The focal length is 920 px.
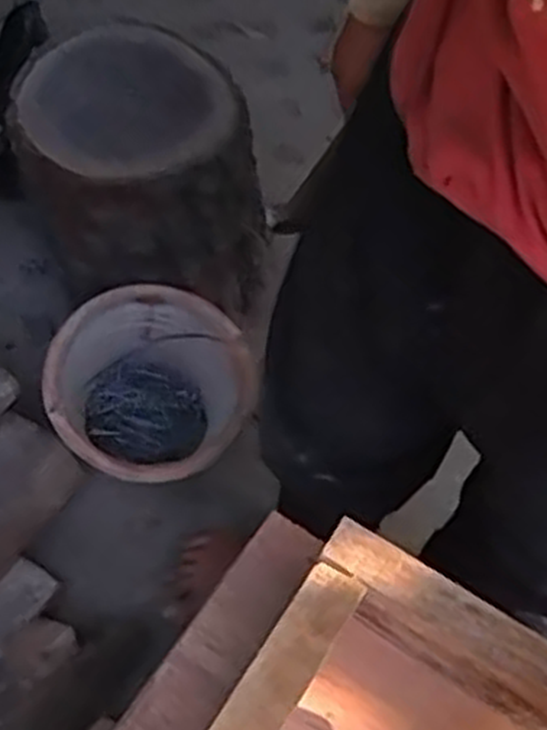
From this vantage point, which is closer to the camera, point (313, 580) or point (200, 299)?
point (313, 580)

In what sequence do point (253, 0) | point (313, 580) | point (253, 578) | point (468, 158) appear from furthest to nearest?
point (253, 0)
point (253, 578)
point (313, 580)
point (468, 158)

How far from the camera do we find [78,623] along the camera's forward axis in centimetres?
107.8

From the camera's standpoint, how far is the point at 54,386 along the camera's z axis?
1093mm

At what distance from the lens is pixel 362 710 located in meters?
0.611

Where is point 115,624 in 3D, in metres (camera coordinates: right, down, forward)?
(-0.193, 0.315, 1.095)

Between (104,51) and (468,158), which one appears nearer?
(468,158)

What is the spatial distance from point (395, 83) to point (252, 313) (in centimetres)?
83.5

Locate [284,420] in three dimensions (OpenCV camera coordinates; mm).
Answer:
(7, 51, 844)

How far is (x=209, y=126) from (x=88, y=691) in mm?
674

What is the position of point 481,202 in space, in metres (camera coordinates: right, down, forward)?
(0.100, -0.080, 0.477)

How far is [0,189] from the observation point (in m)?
1.339

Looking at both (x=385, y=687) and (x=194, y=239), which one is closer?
(x=385, y=687)

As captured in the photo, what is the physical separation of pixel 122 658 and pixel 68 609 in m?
0.087

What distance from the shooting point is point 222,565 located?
1180 millimetres

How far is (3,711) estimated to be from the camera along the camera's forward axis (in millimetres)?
1000

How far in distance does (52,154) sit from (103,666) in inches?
23.52

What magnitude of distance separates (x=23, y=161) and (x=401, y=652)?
2.324 ft

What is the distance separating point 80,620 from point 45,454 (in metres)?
0.205

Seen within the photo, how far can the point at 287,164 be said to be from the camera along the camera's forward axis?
1876 millimetres

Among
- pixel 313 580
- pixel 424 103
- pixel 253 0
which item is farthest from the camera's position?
pixel 253 0

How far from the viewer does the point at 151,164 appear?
1.051 meters

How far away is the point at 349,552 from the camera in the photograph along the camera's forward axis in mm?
607
